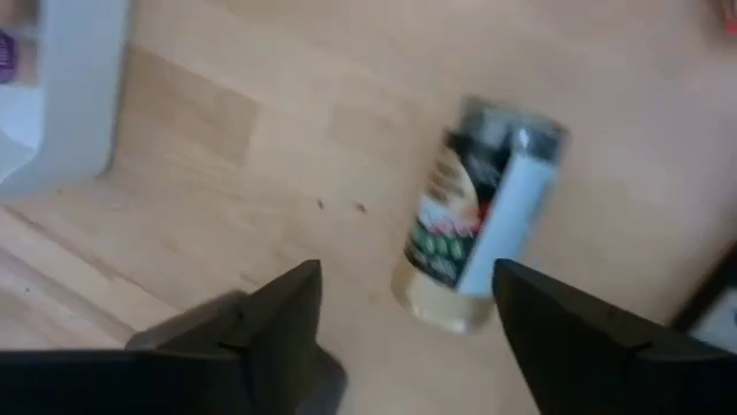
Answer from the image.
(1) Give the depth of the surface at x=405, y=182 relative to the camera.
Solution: 23.5 cm
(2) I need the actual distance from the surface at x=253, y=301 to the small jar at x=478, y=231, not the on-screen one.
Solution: 12.4 cm
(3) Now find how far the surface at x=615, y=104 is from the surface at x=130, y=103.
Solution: 32.9 cm
